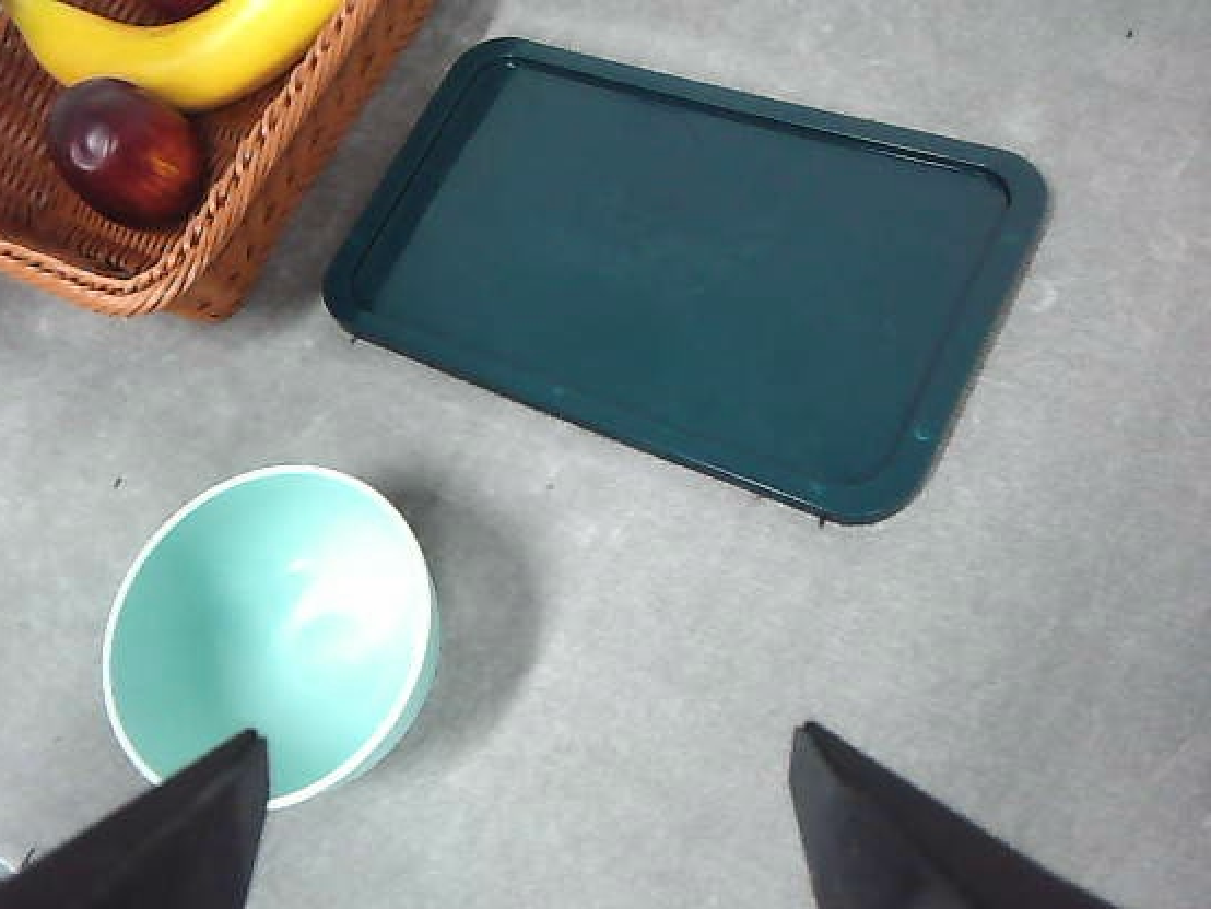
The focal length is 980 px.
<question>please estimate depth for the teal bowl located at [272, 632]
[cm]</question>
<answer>Around 38.8 cm.</answer>
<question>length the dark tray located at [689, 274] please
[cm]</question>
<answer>Around 27.1 cm.</answer>
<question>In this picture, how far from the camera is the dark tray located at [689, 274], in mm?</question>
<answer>Around 402 mm.</answer>
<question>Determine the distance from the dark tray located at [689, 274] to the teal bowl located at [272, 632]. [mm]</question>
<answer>Around 221 mm.</answer>
